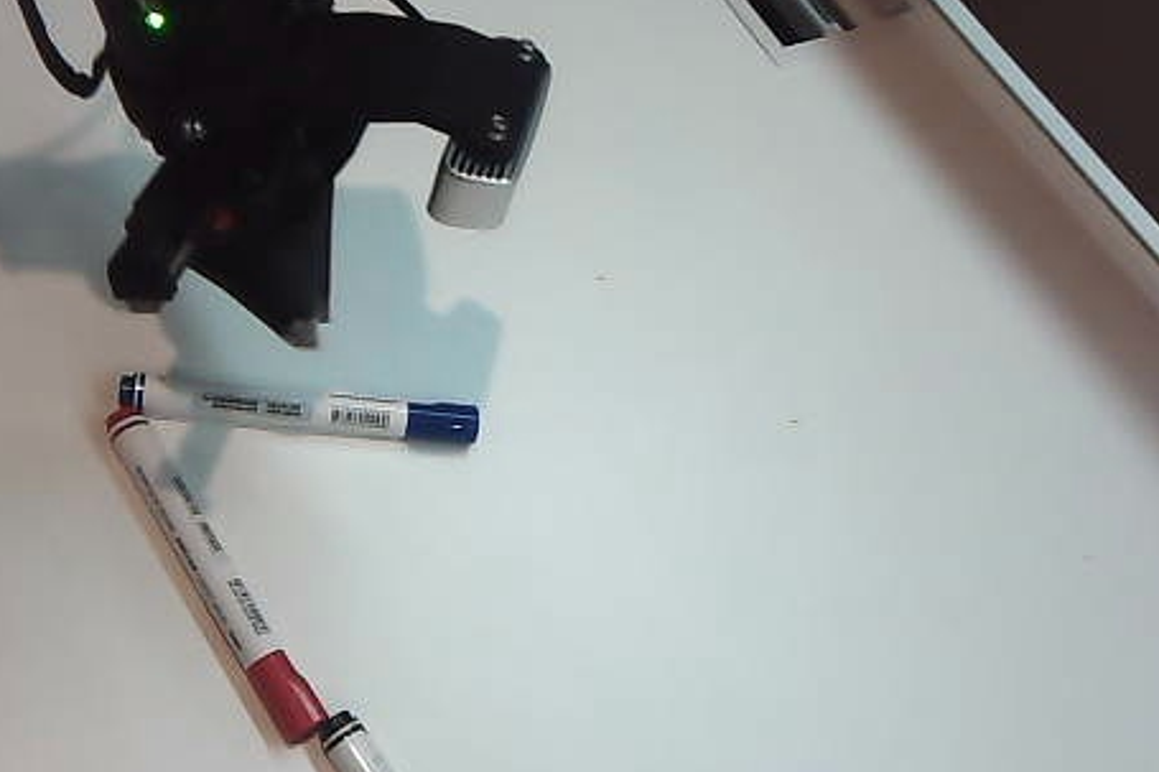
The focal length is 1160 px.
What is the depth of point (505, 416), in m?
0.51
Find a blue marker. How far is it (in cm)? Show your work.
Position in the image: (334, 414)
Opposite edges: (117, 393), (477, 427)
Apparent span = √((477 − 117)² + (427 − 393)²) = 362 px
True span ≈ 14.4 cm
Depth = focal length × true span ÷ apparent span = 1160 × 14.4 ÷ 362 = 46.1 cm
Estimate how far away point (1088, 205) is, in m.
0.71
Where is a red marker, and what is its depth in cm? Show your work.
Position in the image: (233, 605)
Opposite edges: (116, 414), (310, 735)
Apparent span = √((310 − 116)² + (735 − 414)²) = 375 px
True span ≈ 14.3 cm
Depth = focal length × true span ÷ apparent span = 1160 × 14.3 ÷ 375 = 44.2 cm
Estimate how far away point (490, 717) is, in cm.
44.3
